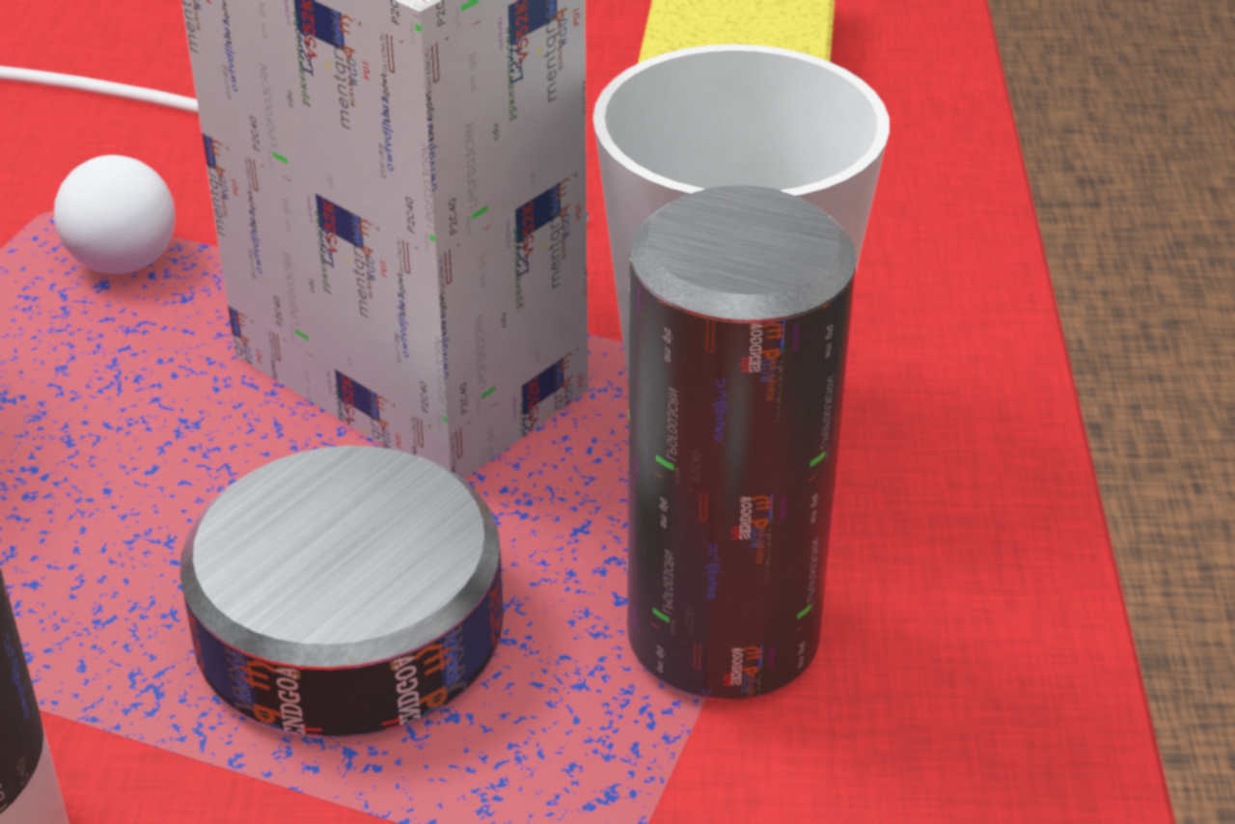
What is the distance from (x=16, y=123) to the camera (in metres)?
0.761

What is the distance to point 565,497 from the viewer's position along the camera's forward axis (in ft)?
1.958

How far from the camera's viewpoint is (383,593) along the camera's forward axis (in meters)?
0.515

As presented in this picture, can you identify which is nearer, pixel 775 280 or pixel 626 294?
pixel 775 280

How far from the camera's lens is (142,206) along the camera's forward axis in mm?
661

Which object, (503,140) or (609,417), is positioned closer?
(503,140)

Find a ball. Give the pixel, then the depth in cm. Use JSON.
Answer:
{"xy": [114, 214], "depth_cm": 65.7}

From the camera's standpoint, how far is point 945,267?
0.689m

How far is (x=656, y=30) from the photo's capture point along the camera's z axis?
766mm

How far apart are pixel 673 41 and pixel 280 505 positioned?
297mm

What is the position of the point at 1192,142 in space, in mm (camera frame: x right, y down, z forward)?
(680, -319, 2361)

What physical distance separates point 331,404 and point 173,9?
28.3cm

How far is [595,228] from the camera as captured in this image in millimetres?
707

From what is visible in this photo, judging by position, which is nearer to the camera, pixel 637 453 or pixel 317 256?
pixel 637 453

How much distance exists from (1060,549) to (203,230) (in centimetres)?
32.0

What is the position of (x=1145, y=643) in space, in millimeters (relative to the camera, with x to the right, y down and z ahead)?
(458, 200, 1730)

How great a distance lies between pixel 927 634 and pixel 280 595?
17.8cm

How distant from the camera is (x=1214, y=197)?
7.449 ft
